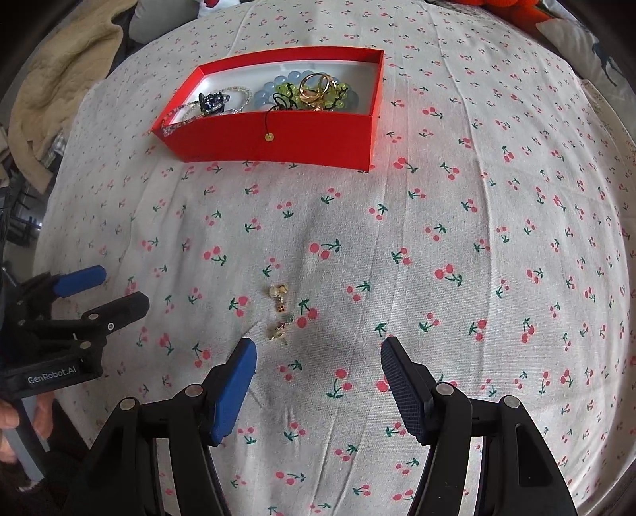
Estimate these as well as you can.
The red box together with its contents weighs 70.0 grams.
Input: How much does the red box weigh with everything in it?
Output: The red box and its contents weigh 70.0 grams.
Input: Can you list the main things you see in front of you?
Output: Open box, assorted jewelry, small gold-coloured pieces, cherry-print cloth, gripper jaws
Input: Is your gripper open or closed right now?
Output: The gripper is open, with a wide gap between its two jaws.
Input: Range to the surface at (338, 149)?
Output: 147 mm
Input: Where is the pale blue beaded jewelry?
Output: It is inside the red box, which sits on the cherry-print cloth.
